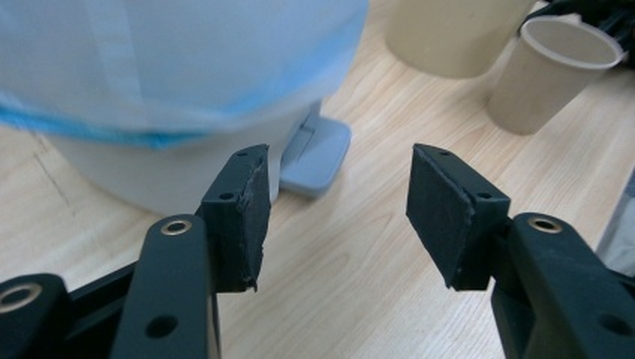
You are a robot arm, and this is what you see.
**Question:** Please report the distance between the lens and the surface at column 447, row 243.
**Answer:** 8.9cm

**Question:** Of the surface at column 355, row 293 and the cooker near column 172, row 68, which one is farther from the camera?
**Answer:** the surface at column 355, row 293

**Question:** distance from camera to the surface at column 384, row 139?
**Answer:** 29.4cm

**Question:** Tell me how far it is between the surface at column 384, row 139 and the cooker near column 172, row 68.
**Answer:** 21.4cm

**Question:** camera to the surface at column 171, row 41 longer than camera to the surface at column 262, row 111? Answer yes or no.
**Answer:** no

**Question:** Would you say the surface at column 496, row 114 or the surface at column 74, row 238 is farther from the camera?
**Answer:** the surface at column 496, row 114

